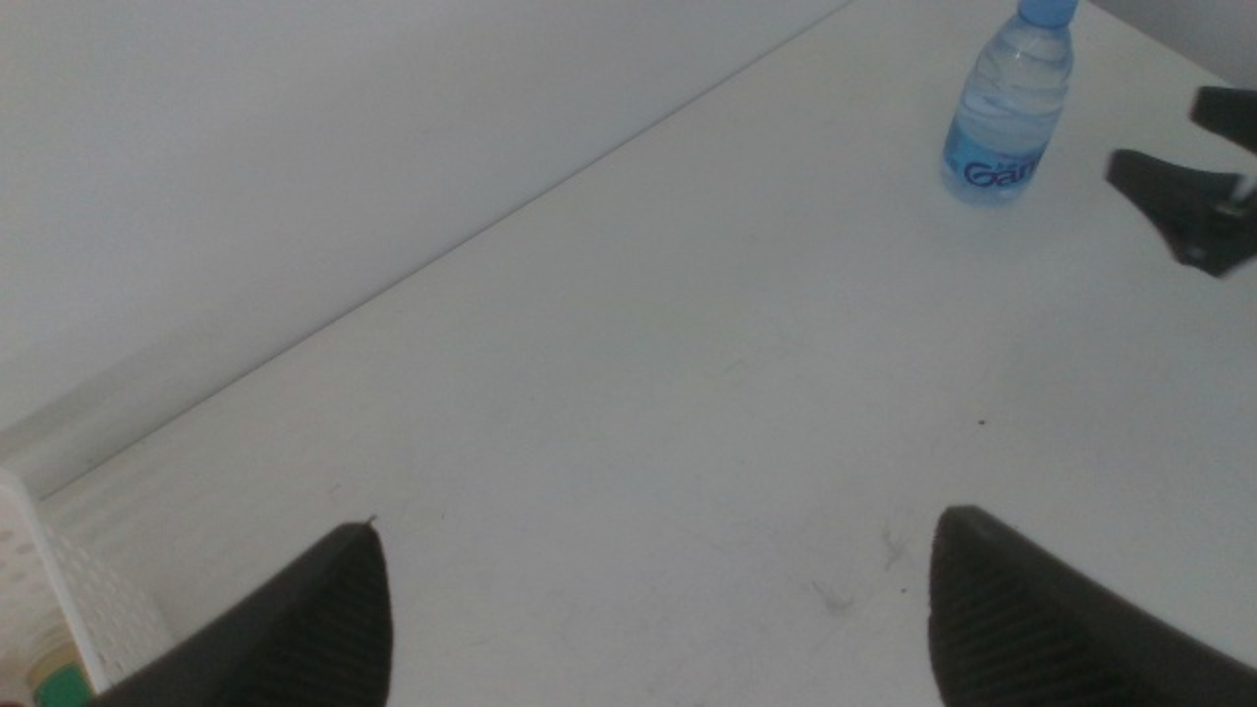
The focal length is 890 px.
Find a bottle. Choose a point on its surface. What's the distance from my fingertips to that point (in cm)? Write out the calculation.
Where the fingertips would meet: at (665, 571), depth ~ 11.9 cm
Bottle: at (1010, 107), depth ~ 56.5 cm
Forward = object depth - fingertip depth = 56.5 - 11.9 = 44.6 cm
Right of the fingertips ~ 23.2 cm
Down from the fingertips ~ -18.8 cm
Distance = sqrt(forward**2 + right**2 + down**2) = sqrt(44.6**2 + 23.2**2 + (-18.8)**2) = 53.7 cm
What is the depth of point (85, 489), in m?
0.603
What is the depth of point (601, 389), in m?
0.607
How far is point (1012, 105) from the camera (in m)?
0.565
